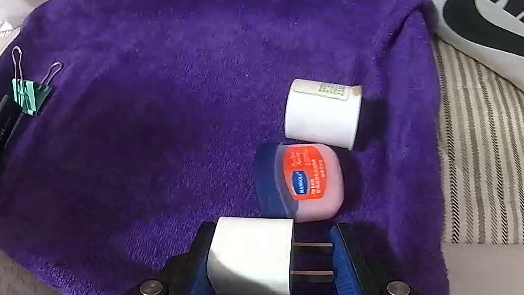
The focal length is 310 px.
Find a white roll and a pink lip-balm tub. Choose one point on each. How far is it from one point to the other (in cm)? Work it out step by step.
White roll: at (324, 113), depth ≈ 12.8 cm
Pink lip-balm tub: at (309, 182), depth ≈ 12.0 cm
Offset across the image ≈ 2.9 cm
Depth offset = 12.8 - 12.0 = 0.8 cm
Total distance = sqrt(offset across the image^2 + depth offset^2) = sqrt(2.9^2 + 0.8^2) = 3.0 cm
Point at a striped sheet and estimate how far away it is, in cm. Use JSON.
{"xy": [512, 162], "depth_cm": 14.0}
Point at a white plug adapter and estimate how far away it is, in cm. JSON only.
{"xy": [252, 264], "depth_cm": 9.9}
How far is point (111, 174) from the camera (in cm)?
15.3
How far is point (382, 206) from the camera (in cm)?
12.9
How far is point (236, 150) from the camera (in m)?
0.152
